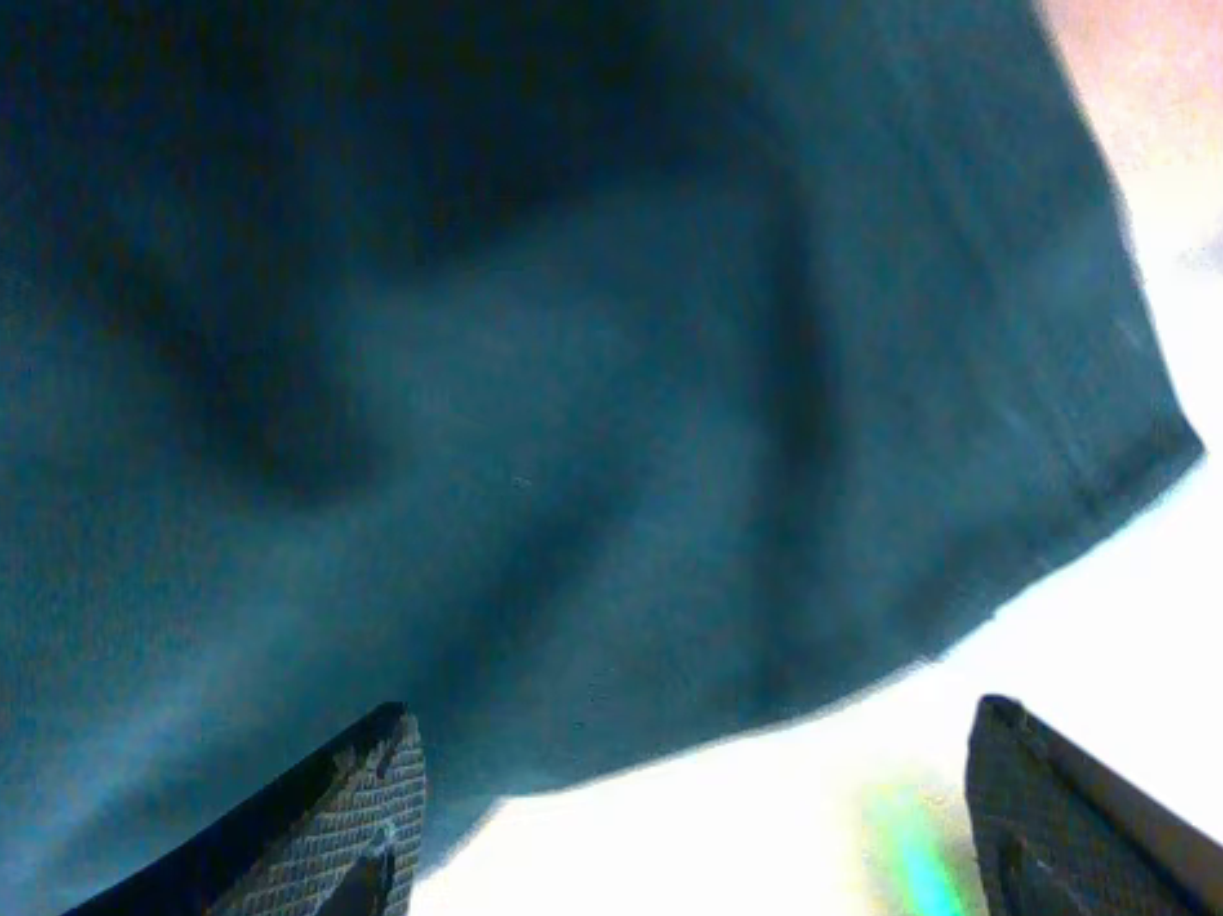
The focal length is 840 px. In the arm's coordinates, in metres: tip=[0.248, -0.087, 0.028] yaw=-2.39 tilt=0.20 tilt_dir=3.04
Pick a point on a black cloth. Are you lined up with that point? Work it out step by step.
Black cloth: pixel (522, 365)
Where the gripper would land: (652, 528)
Offset right in the image ≈ -0.017 m
Offset up in the image ≈ 0.030 m
Image right, in the arm's axes = (cos(yaw), sin(yaw)) = (cos(-2.39), sin(-2.39)) = (-0.731, -0.683)
Image up, in the arm's axes = (-sin(yaw), cos(yaw)) = (0.683, -0.731)
Move = offset right × image right + offset up × image up = -0.017 × (-0.731, -0.683) + 0.030 × (0.683, -0.731) = (0.033, -0.010) m
New position = tip + move = (0.248, -0.087) + (0.033, -0.010) = (0.281, -0.097) m
Distance to move = √(0.033² + (-0.010)²) = 0.034 m
Lined up (within 0.02 m)? 0.034 ≥ 0.02, so no
